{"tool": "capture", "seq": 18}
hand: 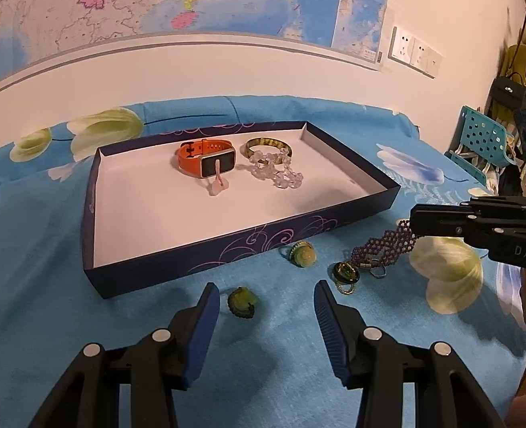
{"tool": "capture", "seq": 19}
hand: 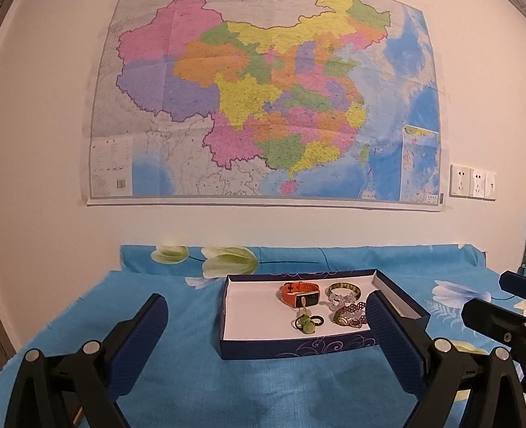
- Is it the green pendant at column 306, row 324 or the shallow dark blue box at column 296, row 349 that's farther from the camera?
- the green pendant
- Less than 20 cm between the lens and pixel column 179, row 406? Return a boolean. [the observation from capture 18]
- true
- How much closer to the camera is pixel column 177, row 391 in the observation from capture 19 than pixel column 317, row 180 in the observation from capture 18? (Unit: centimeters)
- 8.6 cm
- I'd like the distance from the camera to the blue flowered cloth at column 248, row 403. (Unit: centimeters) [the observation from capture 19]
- 19.2 cm
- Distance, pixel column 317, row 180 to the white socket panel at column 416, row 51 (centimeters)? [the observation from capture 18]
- 54.6 cm
